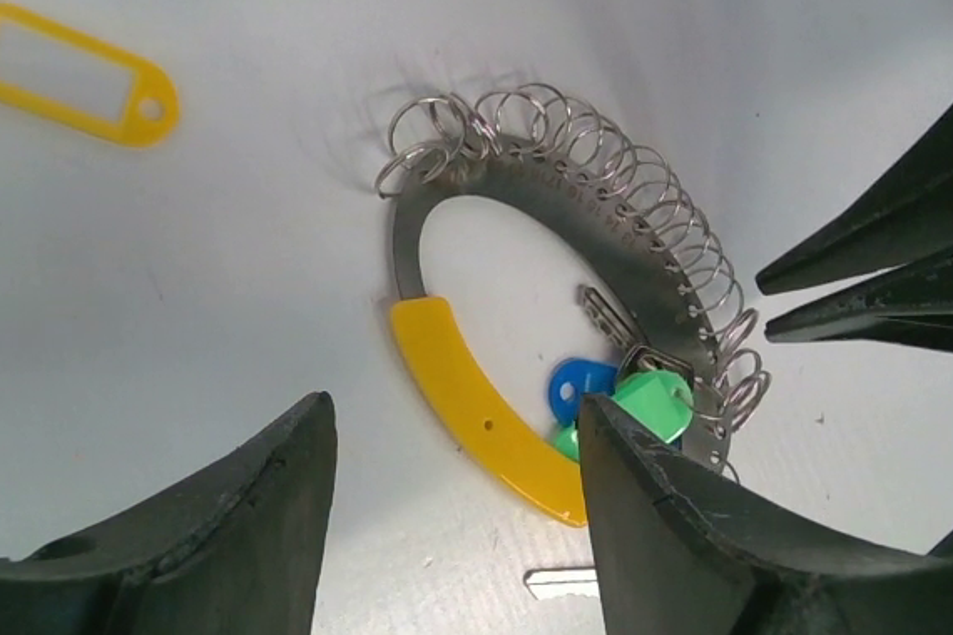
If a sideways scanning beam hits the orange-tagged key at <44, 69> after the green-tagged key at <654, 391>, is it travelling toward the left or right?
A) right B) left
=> B
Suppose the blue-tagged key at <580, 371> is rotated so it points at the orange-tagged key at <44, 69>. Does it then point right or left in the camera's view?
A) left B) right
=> A
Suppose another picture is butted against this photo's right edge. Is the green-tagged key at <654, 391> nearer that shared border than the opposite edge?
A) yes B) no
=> A
